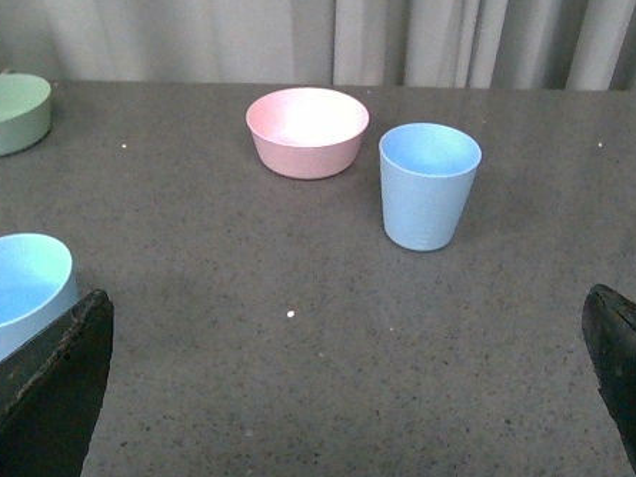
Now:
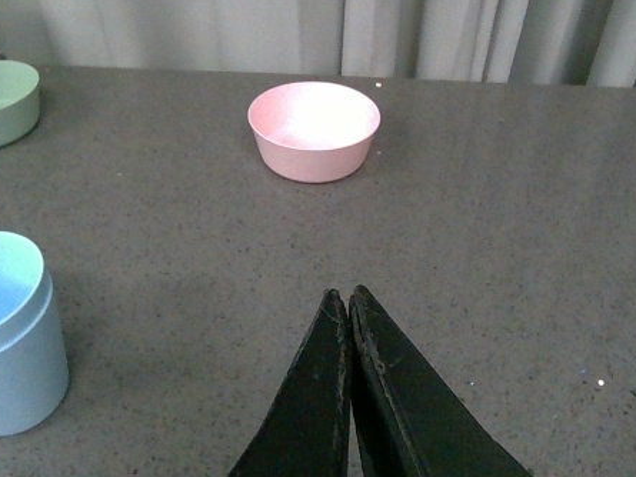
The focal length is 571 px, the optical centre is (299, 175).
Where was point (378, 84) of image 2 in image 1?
[368, 92]
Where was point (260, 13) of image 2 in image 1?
[256, 27]
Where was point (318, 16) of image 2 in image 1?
[310, 28]
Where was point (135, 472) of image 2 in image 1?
[147, 428]
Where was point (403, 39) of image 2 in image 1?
[391, 49]
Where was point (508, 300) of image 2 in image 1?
[488, 278]
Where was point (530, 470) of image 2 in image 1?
[507, 420]
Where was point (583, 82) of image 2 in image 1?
[562, 86]
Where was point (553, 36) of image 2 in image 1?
[531, 43]
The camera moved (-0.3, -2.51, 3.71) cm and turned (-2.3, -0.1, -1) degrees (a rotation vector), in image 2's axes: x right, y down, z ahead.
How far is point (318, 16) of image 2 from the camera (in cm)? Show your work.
Same point in image 1: (310, 28)
Lens distortion: small
Corrected for the turn = (310, 28) rotated by (2.3, 0.1, 1) degrees = (314, 4)
Parallax in y = 4 − 16 = -12 px
Pixels from centre = 4 − 175 = -171 px
Depth = (focal length × move down − pixels from centre × move ahead) / parallax = (571 × (-2.51) − (-171) × 3.71) / (-12) = (-1433.21 − (-634.41)) / (-12) = -798.8 / (-12) = 66.6 cm
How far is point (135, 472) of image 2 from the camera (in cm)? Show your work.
Same point in image 1: (147, 428)
Lens distortion: small
Corrected for the turn = (147, 428) rotated by (2.3, 0.1, 1) degrees = (146, 398)
Parallax in y = 398 − 472 = -74 px
Pixels from centre = 398 − 175 = 223 px
Depth = (focal length × move down − pixels from centre × move ahead) / parallax = (571 × (-2.51) − 223 × 3.71) / (-74) = (-1433.21 − 827.33) / (-74) = -2260.54 / (-74) = 30.5 cm
